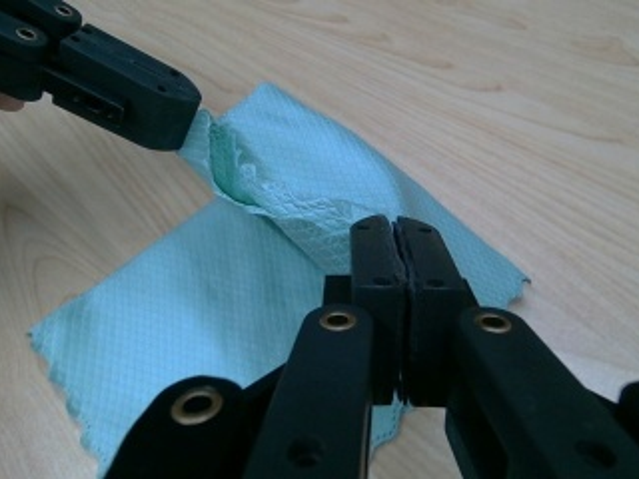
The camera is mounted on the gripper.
depth of the surface at (354, 432) About 5.0 centimetres.
Find the distance between the surface at (596, 148) and the camera. About 19.1 centimetres.
What's the 3D distance the surface at (596, 148) to the surface at (352, 46)? About 15.2 centimetres.
Would you say the surface at (508, 156) or the surface at (298, 146) is farther from the camera? The surface at (508, 156).
